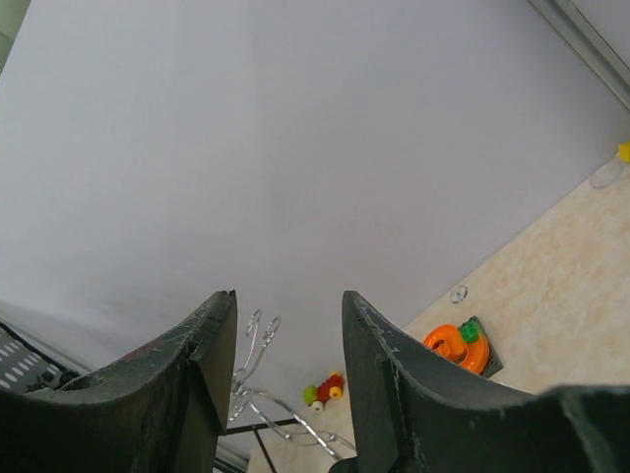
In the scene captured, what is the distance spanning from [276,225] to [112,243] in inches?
14.12

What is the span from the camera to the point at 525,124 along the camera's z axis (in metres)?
0.744

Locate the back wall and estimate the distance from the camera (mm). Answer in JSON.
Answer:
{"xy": [274, 148], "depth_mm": 782}

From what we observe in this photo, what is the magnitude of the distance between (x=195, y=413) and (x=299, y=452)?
99.4cm

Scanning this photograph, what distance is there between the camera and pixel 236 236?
0.870 meters

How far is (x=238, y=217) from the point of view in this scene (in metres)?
0.851

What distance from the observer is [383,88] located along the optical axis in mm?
726

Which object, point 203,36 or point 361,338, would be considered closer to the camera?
point 361,338

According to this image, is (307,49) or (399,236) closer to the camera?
(307,49)

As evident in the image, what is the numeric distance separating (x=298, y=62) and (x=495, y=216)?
46.3cm

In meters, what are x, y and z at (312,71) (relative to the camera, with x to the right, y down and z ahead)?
(-0.005, -0.277, 0.717)

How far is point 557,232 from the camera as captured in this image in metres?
0.755

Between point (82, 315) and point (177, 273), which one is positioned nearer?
point (177, 273)

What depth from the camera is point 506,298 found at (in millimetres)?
753

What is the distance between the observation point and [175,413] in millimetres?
71

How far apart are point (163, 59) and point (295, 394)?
813mm

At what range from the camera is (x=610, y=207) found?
69.3 cm

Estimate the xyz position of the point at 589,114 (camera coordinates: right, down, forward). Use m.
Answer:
(0.462, -0.205, 0.732)
